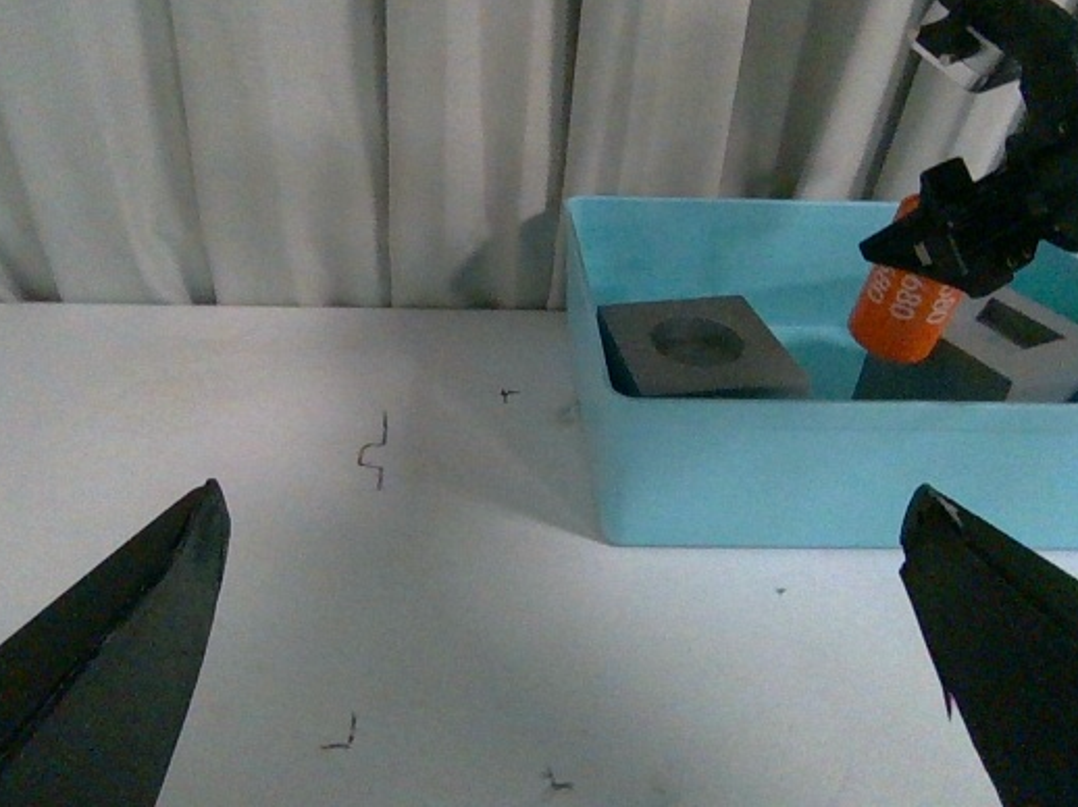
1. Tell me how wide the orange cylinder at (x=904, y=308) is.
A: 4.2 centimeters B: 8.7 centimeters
A
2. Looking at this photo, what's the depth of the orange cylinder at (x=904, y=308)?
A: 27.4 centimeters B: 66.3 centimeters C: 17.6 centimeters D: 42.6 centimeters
D
